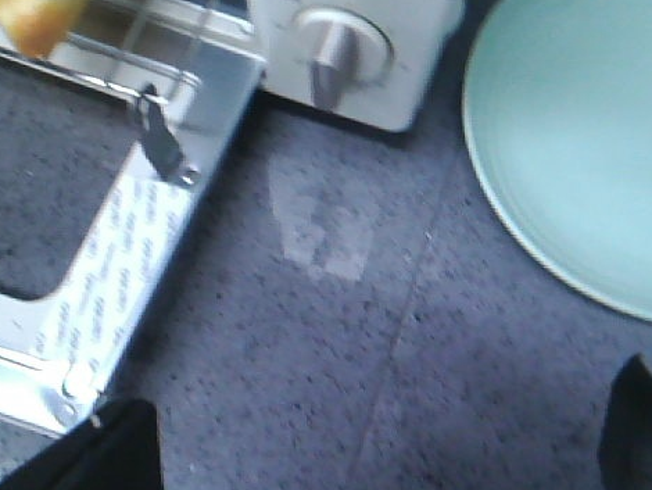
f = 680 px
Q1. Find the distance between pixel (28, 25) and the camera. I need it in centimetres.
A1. 22.6 centimetres

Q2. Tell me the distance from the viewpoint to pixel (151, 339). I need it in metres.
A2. 0.283 metres

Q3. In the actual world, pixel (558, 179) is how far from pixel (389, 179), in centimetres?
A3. 7.8 centimetres

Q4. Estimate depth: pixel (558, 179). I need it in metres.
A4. 0.309 metres

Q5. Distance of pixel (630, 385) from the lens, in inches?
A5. 4.2 inches

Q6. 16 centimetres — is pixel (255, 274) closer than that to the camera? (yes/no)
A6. no

